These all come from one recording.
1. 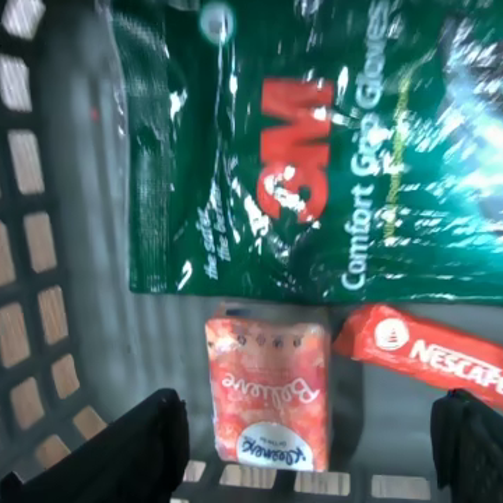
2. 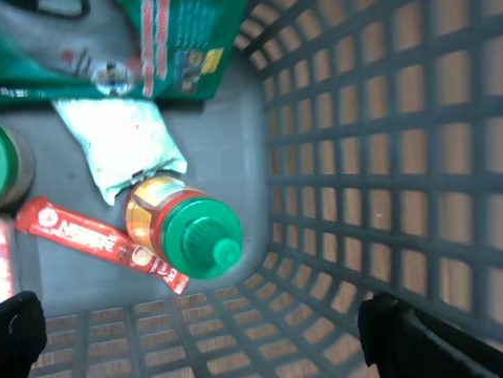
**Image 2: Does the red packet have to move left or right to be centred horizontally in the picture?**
right

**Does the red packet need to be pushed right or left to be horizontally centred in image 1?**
left

